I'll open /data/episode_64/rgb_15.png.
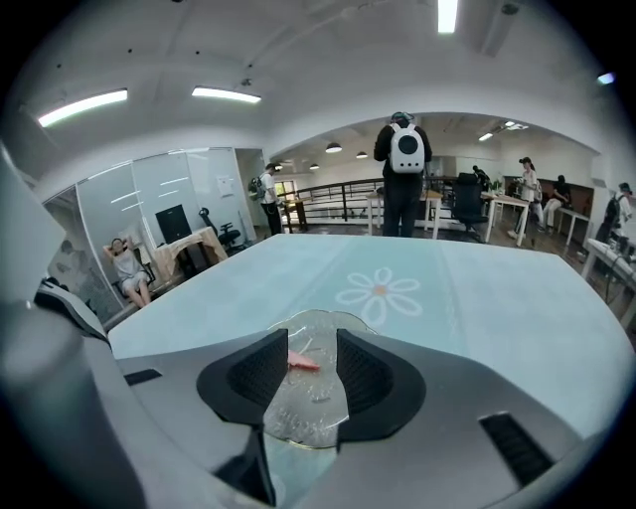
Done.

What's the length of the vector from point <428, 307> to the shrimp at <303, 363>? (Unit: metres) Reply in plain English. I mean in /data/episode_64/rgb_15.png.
Roughly 0.21 m.
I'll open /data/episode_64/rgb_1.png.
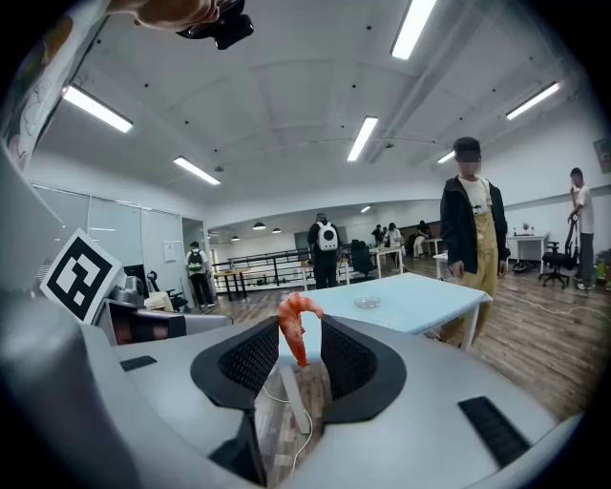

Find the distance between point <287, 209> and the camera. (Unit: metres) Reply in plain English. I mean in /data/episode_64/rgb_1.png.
The depth is 3.69 m.
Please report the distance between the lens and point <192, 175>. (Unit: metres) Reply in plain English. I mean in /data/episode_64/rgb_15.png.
It's roughly 2.10 m from the lens.
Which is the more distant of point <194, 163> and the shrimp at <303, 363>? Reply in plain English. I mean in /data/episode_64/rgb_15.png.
Probably point <194, 163>.
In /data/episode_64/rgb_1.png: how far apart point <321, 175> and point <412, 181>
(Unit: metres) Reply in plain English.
approx 2.92 m
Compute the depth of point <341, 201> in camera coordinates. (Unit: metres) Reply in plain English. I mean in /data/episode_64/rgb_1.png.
The camera is 3.70 m from point <341, 201>.
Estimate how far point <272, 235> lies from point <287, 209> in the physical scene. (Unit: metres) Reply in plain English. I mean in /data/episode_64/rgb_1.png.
I get 1.59 m.
